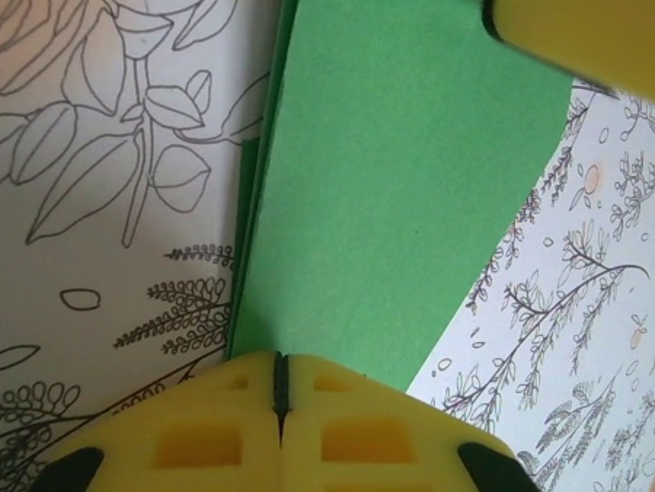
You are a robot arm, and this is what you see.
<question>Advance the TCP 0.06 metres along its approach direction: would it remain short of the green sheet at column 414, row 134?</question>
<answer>No.</answer>
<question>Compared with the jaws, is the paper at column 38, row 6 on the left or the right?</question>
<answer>Left.</answer>
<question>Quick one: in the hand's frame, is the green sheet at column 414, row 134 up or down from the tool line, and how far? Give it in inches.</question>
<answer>Up 1.3 inches.</answer>
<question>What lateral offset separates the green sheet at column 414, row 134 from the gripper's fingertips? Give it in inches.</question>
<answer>Right 1.0 inches.</answer>
